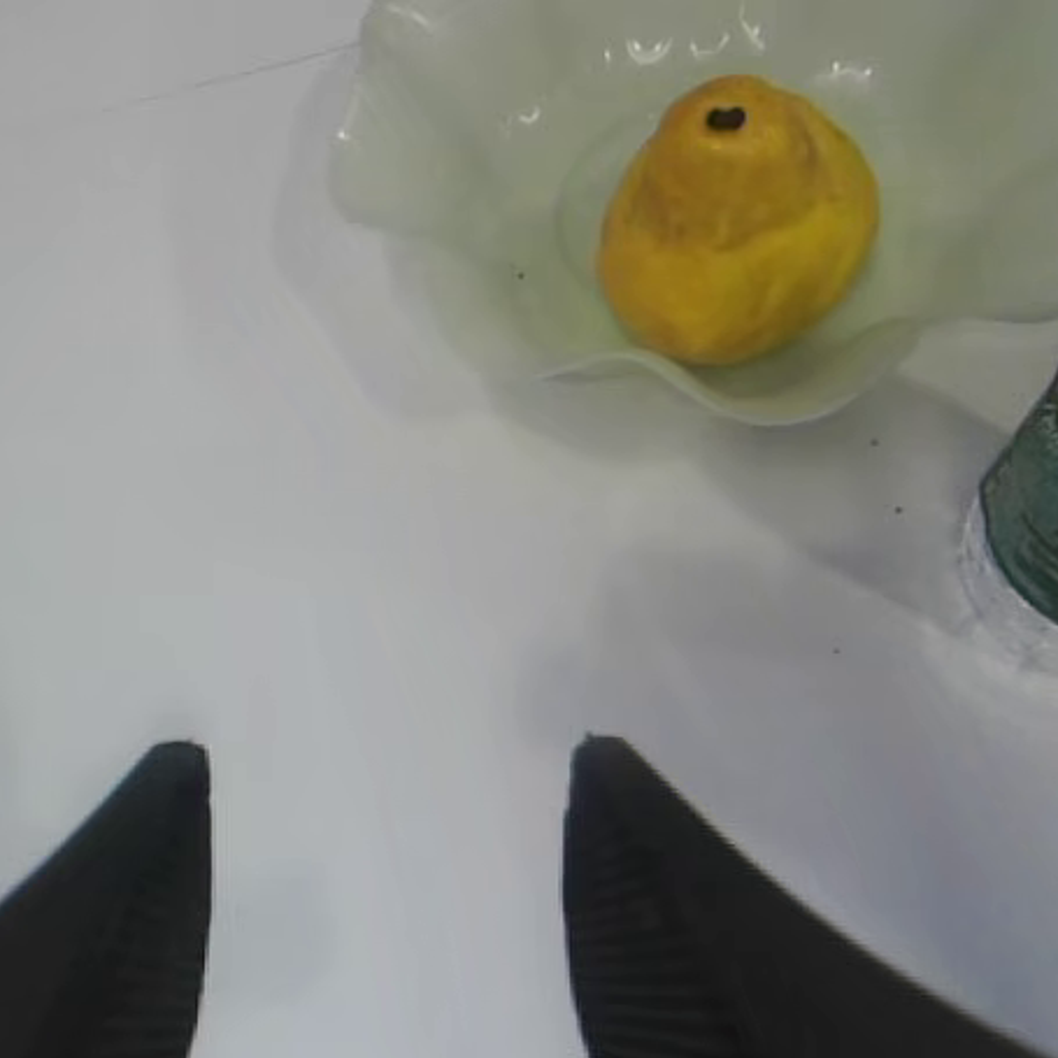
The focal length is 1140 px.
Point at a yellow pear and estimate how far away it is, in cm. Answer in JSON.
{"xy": [742, 219], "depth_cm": 28.3}
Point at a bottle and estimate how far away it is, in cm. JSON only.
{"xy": [1038, 522], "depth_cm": 24.5}
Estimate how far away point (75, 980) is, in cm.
7.6
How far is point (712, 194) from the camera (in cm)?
27.8
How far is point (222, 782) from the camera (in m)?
0.306
